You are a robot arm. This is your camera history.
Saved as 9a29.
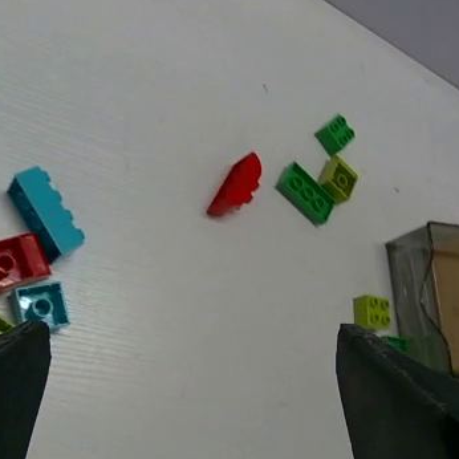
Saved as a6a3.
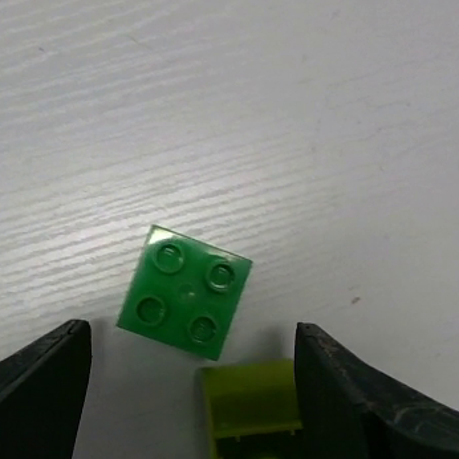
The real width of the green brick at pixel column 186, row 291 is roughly 31 mm.
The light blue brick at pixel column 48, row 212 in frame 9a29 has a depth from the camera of 361 mm.
